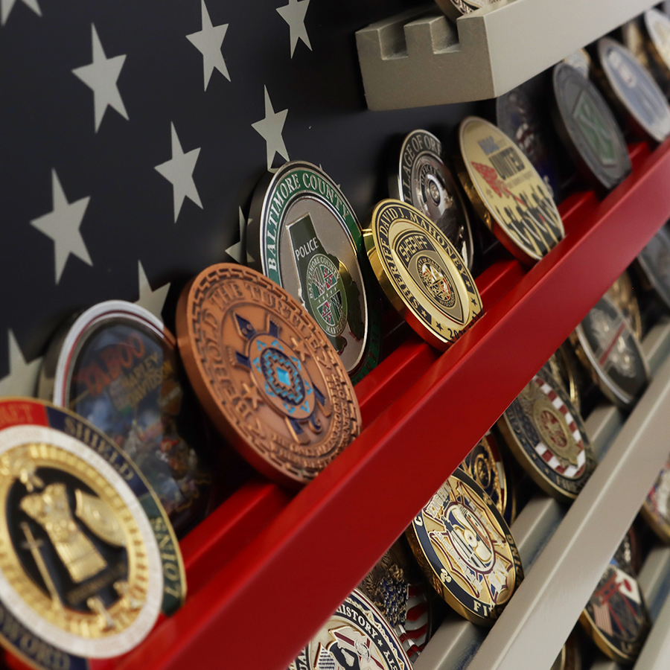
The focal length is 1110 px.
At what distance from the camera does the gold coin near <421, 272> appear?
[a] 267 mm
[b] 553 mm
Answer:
a
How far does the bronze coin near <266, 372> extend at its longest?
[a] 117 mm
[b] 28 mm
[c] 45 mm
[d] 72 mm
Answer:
c
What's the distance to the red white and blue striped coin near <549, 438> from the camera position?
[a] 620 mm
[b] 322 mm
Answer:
b
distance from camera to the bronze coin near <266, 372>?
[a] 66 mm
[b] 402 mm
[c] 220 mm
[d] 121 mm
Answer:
c
